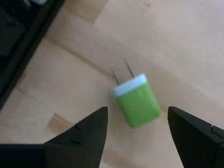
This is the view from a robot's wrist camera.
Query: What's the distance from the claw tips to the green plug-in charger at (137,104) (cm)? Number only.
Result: 0.6
